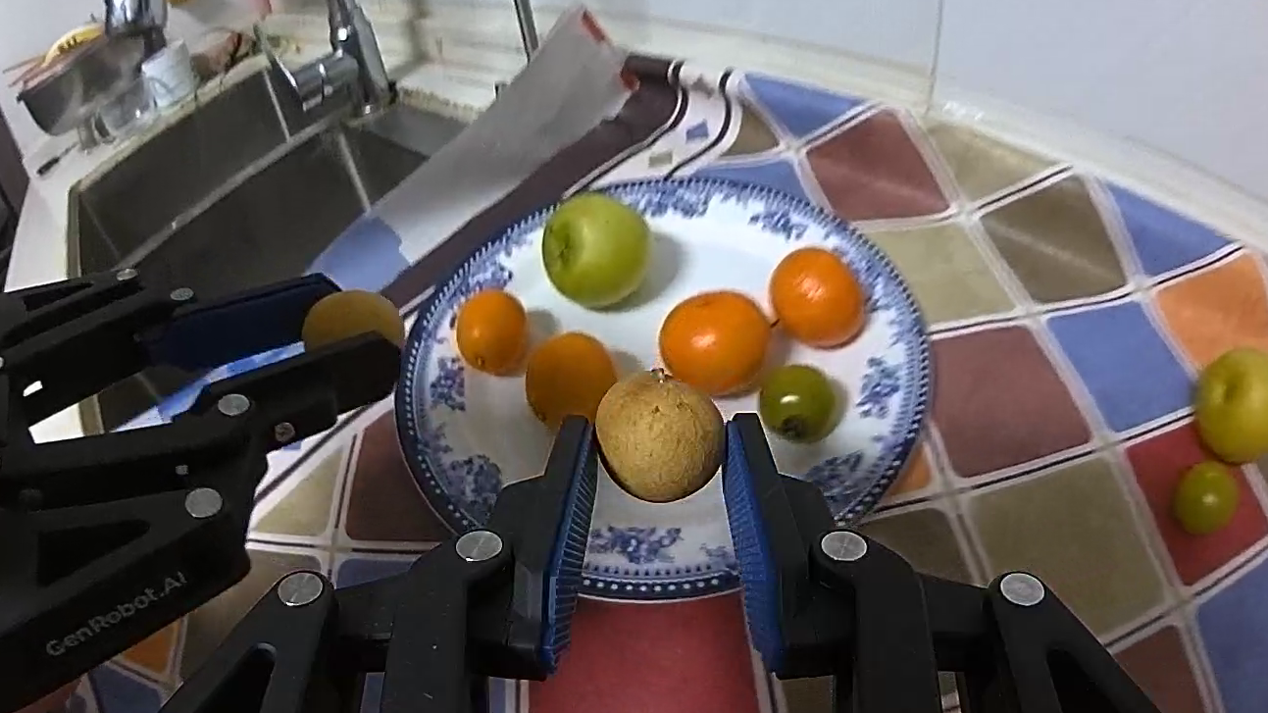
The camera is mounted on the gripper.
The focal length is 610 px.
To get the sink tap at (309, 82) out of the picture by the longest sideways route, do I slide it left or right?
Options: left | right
right

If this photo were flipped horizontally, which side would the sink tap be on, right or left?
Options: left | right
right

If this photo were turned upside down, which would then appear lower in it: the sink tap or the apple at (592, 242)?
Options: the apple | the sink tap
the sink tap

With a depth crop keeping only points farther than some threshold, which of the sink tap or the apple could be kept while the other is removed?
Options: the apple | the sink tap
the sink tap

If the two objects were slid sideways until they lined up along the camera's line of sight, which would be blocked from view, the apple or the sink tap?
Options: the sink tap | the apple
the sink tap

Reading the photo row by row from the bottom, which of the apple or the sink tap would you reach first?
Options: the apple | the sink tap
the apple

